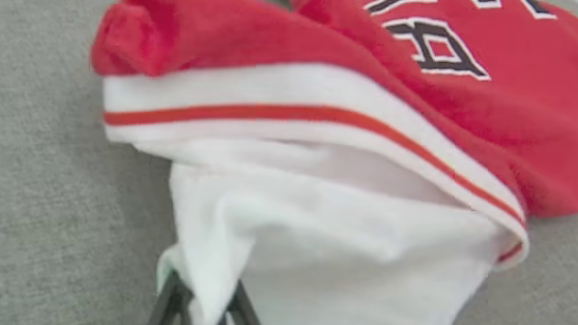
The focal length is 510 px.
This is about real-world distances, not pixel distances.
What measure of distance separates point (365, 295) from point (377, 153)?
3.3 cm

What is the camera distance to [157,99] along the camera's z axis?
120 millimetres

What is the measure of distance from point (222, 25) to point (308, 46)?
2.1 cm

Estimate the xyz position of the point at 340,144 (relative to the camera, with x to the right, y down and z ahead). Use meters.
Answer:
(0.011, -0.004, 0.123)

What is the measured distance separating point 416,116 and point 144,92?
0.223ft

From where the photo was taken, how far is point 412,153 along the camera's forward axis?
0.419 feet

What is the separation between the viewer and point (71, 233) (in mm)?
119

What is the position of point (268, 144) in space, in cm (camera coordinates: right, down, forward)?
(-0.5, -0.4, 11.9)

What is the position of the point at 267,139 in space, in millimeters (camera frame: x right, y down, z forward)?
(-5, -5, 119)

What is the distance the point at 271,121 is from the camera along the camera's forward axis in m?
0.12

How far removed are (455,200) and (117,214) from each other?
0.09 meters

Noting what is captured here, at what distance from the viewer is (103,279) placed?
114 mm

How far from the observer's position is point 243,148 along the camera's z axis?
0.12m

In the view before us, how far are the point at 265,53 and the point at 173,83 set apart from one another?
0.074 feet

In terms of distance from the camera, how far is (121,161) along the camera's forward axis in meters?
0.14

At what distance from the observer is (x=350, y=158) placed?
4.88 inches

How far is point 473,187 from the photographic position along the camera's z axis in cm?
13.8

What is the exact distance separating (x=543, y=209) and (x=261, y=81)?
0.14m
